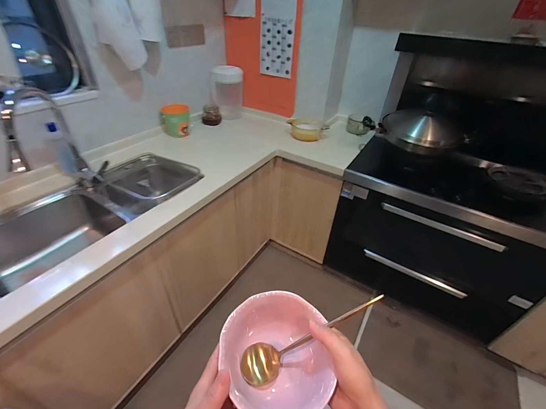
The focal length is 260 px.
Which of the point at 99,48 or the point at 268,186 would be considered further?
the point at 268,186

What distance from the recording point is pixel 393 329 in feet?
4.757

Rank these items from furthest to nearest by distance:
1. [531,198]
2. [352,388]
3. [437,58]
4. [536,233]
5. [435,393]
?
[437,58]
[435,393]
[531,198]
[536,233]
[352,388]

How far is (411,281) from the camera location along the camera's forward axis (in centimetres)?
143.8

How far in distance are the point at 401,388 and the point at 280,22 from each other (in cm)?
196.6

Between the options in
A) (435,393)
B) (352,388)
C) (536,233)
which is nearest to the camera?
(352,388)

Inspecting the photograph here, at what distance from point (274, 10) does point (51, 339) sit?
161.5cm

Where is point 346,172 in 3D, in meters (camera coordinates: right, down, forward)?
(0.349, -0.153, 1.237)

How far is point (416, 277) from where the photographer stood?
136.1cm

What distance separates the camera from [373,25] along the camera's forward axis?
1.385 m

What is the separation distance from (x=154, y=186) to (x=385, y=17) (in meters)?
1.429

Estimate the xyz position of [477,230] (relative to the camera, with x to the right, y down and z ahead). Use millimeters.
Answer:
(833, 107, 1069)

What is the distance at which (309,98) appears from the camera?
1.534m

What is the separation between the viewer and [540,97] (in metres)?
1.200

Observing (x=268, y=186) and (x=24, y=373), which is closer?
(x=24, y=373)

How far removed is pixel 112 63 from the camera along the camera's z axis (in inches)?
42.86

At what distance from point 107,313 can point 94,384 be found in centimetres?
31.0

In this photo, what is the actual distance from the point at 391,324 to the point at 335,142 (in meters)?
1.114

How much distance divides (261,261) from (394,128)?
1.061 meters

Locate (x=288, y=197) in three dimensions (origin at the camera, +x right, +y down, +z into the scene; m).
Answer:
(0.090, -0.044, 1.556)

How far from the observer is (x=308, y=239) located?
1647mm

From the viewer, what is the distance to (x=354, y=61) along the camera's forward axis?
4.817 feet

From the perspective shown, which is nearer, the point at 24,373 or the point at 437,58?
the point at 24,373
